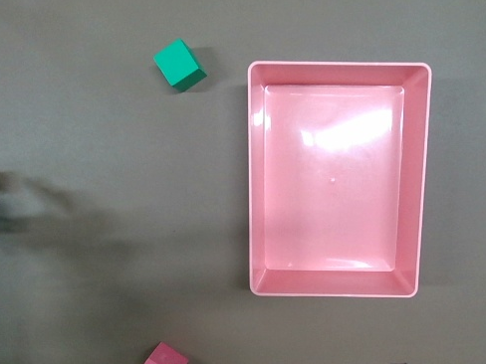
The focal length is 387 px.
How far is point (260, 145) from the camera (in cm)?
59.0
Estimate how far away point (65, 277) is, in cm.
66.1
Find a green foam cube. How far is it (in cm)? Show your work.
Position in the image: (178, 65)
Endpoints: (165, 76), (194, 56)
Apparent size = √((194 - 165)² + (76 - 56)²) = 35 px
True size ≈ 5.2 cm
Depth = focal length · true size / apparent size = 387 · 5.2 / 35 = 57.5 cm
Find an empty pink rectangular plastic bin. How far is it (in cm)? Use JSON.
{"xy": [336, 179], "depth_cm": 62.2}
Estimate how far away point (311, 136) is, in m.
0.611
